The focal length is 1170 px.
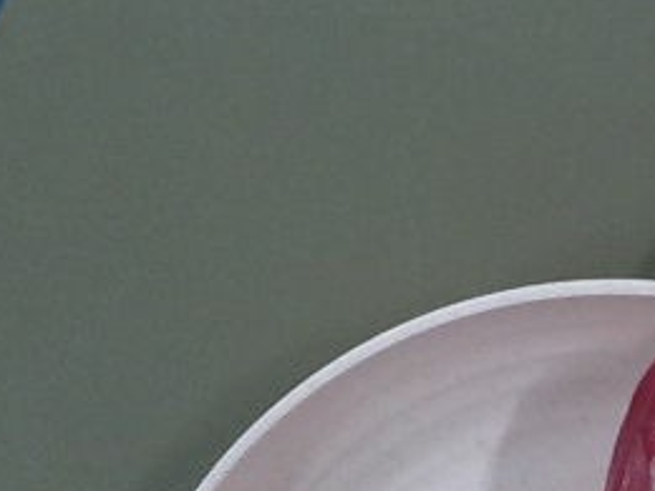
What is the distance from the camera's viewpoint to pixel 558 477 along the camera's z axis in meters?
0.238

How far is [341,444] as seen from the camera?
9.43 inches

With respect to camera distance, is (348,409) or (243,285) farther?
(243,285)

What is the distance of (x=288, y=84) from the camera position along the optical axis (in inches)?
10.34

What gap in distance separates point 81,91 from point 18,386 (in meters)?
0.068

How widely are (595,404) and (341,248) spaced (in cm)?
6.5

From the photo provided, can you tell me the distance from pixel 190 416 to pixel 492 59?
4.05 inches

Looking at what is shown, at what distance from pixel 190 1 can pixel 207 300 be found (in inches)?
2.66

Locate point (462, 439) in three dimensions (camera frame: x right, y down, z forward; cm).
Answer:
(2.8, 4.0, 24.0)

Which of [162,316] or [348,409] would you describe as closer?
[348,409]

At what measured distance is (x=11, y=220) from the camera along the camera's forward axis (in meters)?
0.280

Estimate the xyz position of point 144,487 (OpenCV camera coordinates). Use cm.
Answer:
(-3.9, 5.3, 26.9)

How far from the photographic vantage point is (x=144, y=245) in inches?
10.66

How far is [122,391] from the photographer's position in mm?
271

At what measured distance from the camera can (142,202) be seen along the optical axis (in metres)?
0.271

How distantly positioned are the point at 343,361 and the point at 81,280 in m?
0.078

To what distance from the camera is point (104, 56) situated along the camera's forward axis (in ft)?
0.903

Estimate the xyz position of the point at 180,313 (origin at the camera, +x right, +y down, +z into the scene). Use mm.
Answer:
(-32, 15, 268)

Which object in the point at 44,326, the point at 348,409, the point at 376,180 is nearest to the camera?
the point at 348,409

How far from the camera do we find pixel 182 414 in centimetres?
26.7

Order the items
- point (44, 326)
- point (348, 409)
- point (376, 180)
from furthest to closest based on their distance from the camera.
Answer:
point (44, 326), point (376, 180), point (348, 409)

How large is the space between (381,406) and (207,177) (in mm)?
68
